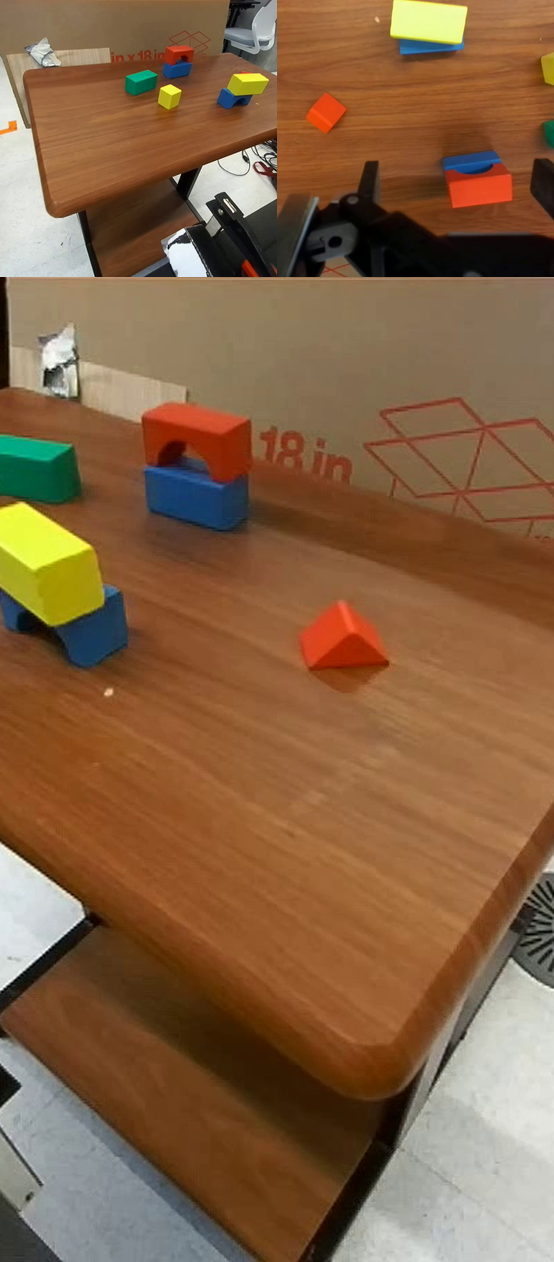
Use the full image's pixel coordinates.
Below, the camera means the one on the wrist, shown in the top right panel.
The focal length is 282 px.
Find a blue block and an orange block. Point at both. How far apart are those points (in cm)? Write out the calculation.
Blue block: pixel (471, 158), depth ~ 31.5 cm
Orange block: pixel (480, 189), depth ~ 28.0 cm
Gap across the image ~ 2.8 cm
Depth gap = 31.5 - 28.0 = 3.5 cm
Straight-line distance = sqrt(gap across the image**2 + depth gap**2) = sqrt(2.8**2 + 3.5**2) = 4.5 cm
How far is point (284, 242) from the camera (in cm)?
8.9
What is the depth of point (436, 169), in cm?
33.7
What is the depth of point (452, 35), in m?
0.232
